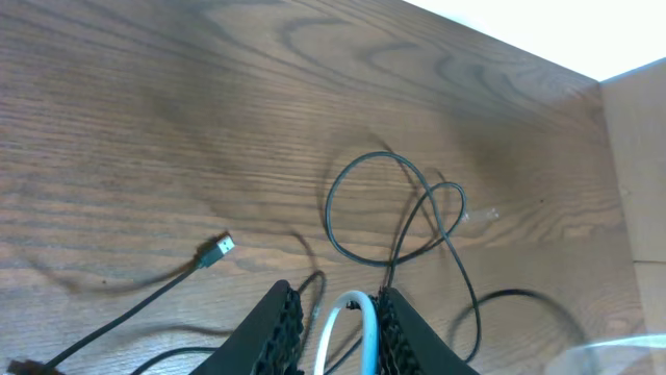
Input: How far do you reckon the spot at pixel [92, 107] is from the spot at pixel [437, 102] (cm)? Digits only.
Output: 40.2
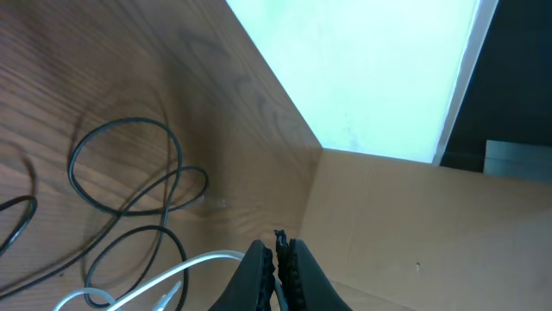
Input: How far do you reckon the spot at pixel [435, 117] is from the spot at pixel [193, 65] (cm)? Digits only.
Output: 51.4
